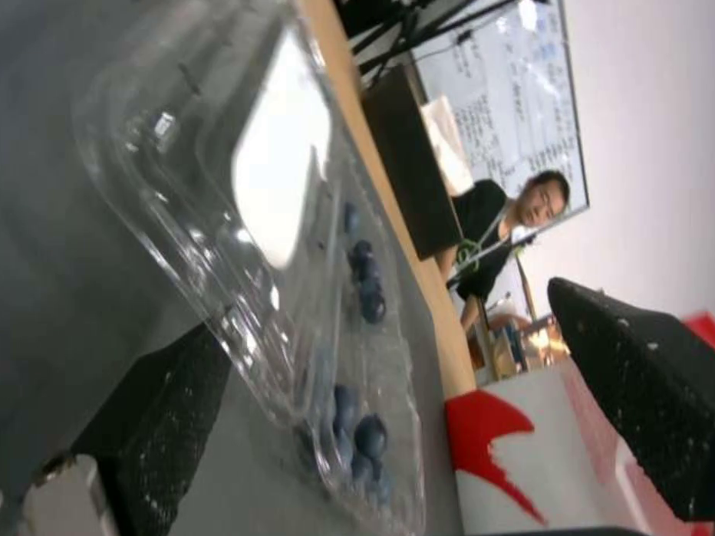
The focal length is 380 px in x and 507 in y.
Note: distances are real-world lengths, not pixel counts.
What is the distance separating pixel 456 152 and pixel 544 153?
235.8cm

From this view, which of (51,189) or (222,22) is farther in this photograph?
(222,22)

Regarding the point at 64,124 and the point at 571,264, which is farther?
the point at 571,264

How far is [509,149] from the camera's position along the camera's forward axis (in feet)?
8.596

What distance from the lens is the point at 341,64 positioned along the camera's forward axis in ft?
1.680

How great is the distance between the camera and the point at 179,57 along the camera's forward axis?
0.574ft

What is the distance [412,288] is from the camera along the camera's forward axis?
50.4 cm

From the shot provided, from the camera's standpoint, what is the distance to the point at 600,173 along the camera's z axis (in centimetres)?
259.7

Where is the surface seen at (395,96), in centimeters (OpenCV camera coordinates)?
(5.4, -18.6, 54.0)

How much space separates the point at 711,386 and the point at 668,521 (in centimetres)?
32.3

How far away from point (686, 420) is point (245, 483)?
0.128 meters

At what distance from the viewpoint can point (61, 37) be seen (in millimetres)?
120

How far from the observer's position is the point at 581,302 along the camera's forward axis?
0.102 meters

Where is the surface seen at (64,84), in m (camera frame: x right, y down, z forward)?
(-0.092, -0.043, 0.116)

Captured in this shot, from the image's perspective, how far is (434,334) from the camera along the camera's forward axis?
0.557 metres

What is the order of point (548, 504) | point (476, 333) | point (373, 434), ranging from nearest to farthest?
1. point (373, 434)
2. point (548, 504)
3. point (476, 333)

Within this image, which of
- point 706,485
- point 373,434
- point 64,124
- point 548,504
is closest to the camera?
point 706,485

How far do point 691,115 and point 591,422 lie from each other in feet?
9.596

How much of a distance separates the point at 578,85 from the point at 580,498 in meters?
2.592

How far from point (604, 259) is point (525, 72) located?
50.73 inches

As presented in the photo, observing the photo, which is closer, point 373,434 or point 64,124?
point 64,124

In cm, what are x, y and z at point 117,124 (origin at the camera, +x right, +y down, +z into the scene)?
(-8.4, -3.8, 13.0)

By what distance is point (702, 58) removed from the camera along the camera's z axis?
227.3cm
